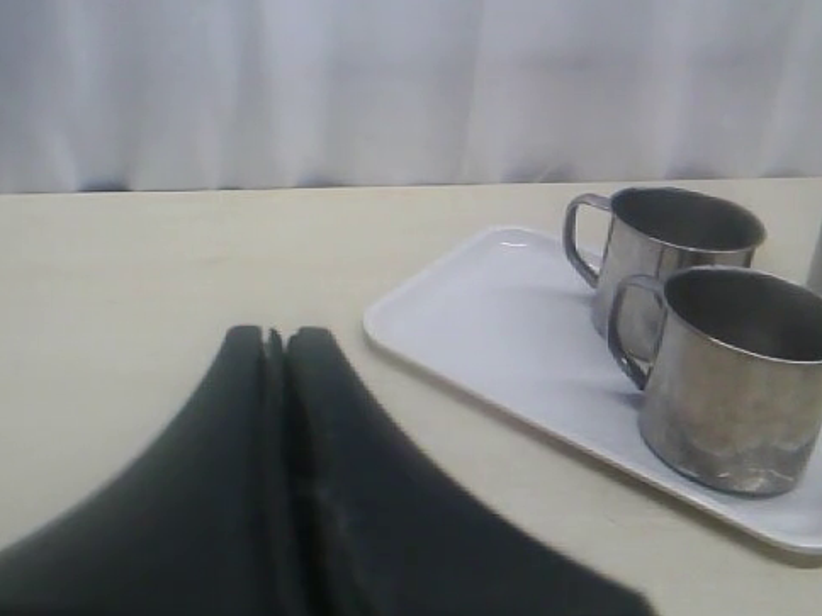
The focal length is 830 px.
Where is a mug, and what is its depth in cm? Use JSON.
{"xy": [739, 384], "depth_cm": 38.2}
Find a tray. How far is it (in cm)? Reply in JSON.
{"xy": [493, 318], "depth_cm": 54.2}
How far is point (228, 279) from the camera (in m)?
0.591
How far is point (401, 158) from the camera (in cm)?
72.2
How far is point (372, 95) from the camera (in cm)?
69.2
